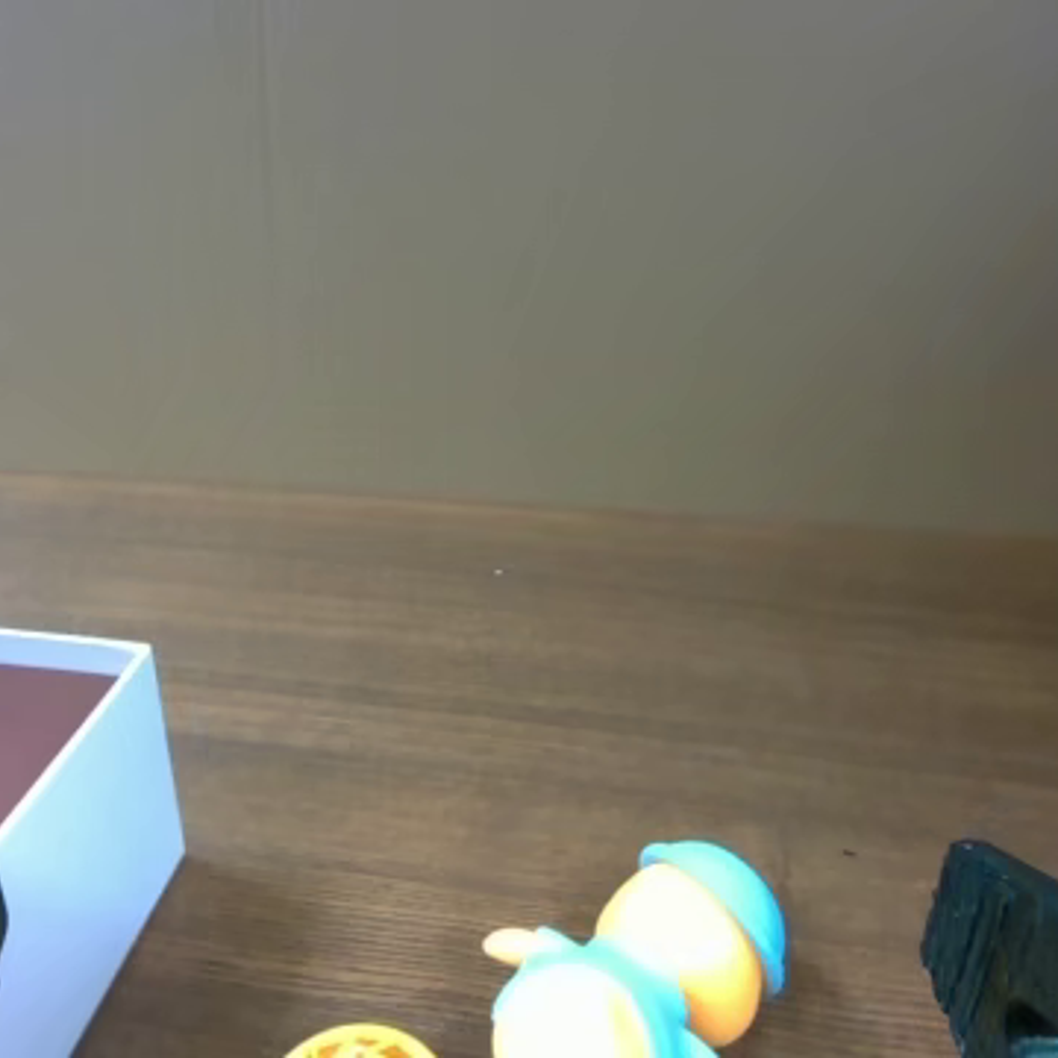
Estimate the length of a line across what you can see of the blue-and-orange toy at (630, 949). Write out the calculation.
Actual size ~ 8.5 cm
Edges: (486, 949), (783, 949)
Apparent size = 783 - 486 = 297 px
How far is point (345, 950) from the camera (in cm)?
31.1
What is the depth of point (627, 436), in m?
0.607
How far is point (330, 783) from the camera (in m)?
0.385
